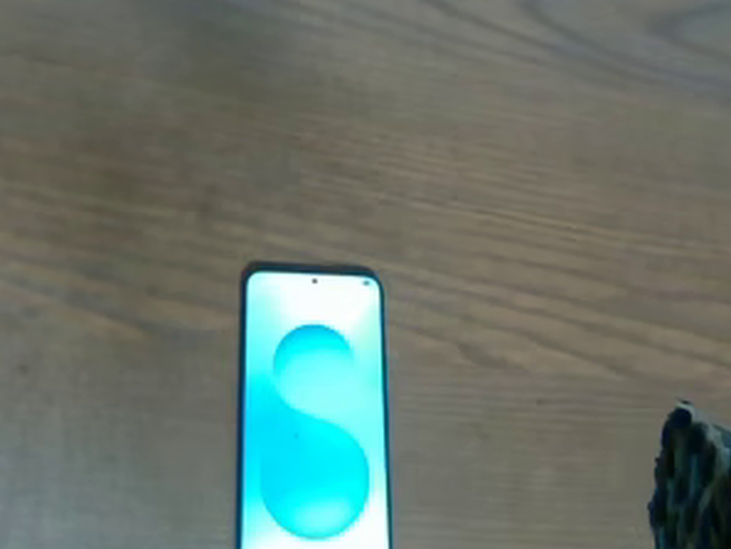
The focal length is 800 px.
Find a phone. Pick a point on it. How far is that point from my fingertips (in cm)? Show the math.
Where the fingertips would meet: pixel (298, 466), depth ≈ 9.5 cm
Phone: pixel (313, 505), depth ≈ 38.5 cm
Forward = object depth − fingertip depth = 38.5 − 9.5 = 29.0 cm
Right of the fingertips ≈ 0.4 cm
Down from the fingertips ≈ 12.2 cm
Total distance = √(forward² + right² + down²) = √(29.0² + 0.4² + 12.2²) = 31.5 cm
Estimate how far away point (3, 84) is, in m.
0.424
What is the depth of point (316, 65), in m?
0.477
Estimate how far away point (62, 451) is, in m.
0.372
